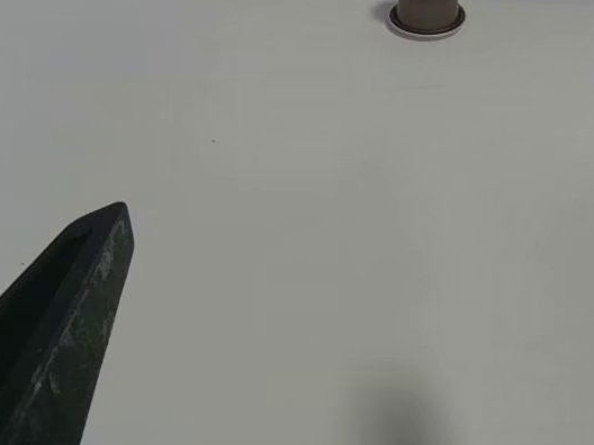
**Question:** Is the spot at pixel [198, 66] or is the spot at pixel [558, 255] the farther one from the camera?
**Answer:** The spot at pixel [198, 66].

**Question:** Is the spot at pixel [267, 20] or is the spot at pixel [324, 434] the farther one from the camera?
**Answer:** The spot at pixel [267, 20].

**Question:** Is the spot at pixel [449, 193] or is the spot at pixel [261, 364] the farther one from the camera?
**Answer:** The spot at pixel [449, 193].

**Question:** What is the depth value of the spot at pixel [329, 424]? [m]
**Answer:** 0.199 metres.

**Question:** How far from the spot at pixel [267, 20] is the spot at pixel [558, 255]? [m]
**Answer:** 0.187 metres.

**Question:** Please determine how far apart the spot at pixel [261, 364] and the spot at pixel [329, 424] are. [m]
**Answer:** 0.028 metres.

